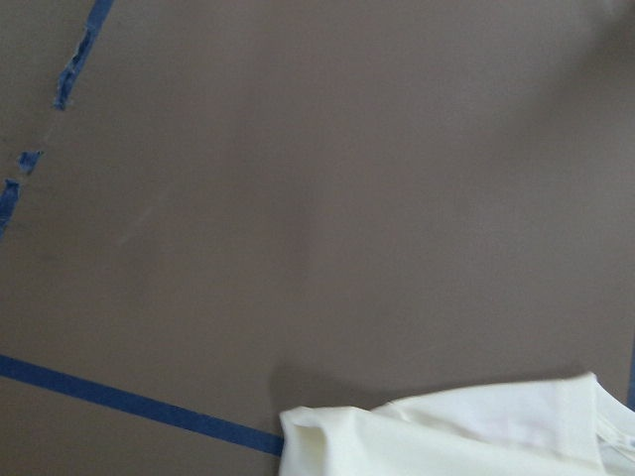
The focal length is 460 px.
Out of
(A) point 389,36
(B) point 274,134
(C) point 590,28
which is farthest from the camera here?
(C) point 590,28

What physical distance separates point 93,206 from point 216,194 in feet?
0.227

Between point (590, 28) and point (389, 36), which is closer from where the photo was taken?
point (389, 36)

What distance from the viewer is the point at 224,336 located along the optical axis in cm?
26.1

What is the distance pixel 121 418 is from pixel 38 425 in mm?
41

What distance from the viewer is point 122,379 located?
24.9cm

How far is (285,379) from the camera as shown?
26.2 cm

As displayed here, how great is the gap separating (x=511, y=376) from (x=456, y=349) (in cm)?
3.8

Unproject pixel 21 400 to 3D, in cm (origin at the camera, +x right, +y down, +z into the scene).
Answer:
(-15.4, 8.3, 23.9)

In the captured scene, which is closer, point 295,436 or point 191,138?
point 295,436

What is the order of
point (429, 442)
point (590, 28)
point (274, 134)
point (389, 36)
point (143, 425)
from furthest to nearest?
1. point (590, 28)
2. point (389, 36)
3. point (274, 134)
4. point (429, 442)
5. point (143, 425)

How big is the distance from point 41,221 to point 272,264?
131 mm

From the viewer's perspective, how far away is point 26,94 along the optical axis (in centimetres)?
26.9

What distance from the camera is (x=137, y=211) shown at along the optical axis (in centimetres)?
26.7

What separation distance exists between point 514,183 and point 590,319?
0.101 m

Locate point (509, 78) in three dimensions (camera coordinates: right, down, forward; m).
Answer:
(0.135, -0.114, 0.326)

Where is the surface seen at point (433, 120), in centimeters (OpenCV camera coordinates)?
(7.7, -8.1, 30.9)

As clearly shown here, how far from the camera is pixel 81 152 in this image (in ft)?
0.880

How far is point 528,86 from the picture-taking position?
32.7 cm

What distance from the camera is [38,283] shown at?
25.1 cm

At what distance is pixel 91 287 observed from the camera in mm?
255

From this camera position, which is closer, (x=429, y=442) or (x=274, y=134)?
(x=429, y=442)

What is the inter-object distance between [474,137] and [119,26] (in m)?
0.239
